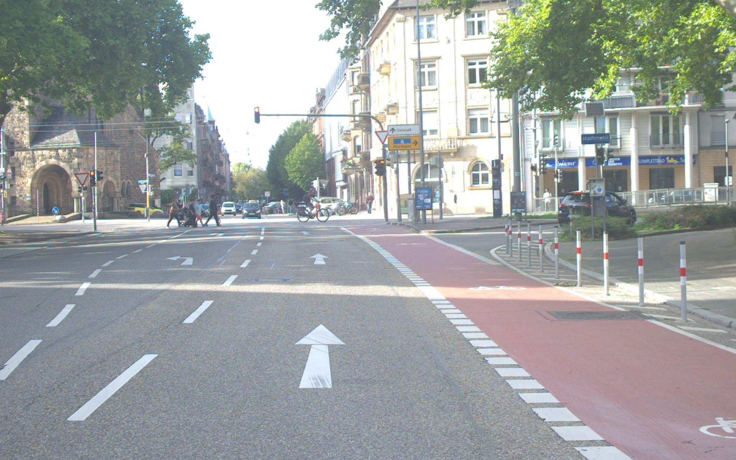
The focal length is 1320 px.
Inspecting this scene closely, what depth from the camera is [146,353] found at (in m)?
12.5

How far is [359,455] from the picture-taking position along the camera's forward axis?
7.67 meters

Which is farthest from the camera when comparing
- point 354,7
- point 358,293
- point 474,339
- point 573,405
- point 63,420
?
point 354,7

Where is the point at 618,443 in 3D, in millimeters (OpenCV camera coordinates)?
(1525, 1288, 8031)

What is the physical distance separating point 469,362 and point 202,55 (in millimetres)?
54655

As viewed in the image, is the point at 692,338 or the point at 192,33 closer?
the point at 692,338

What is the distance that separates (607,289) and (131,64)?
38.8 metres

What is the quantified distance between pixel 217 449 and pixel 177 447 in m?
0.26

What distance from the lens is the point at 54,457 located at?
7565 millimetres

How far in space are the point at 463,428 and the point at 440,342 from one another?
497 cm

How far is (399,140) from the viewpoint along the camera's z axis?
196 ft

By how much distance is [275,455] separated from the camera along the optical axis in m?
7.66

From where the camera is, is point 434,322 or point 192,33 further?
point 192,33

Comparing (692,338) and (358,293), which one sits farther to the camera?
(358,293)

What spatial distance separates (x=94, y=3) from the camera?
51.2 m

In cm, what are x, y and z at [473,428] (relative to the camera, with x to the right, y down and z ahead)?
(69, 128, 857)

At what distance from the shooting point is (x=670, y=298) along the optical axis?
733 inches

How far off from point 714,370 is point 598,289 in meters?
9.71

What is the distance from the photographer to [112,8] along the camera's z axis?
5190 cm

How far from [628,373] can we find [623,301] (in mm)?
7379

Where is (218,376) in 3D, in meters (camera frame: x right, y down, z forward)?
(-1.25, 1.21, 11.01)

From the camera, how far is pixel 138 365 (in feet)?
37.9

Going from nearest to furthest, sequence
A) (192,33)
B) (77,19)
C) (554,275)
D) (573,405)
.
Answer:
1. (573,405)
2. (554,275)
3. (77,19)
4. (192,33)
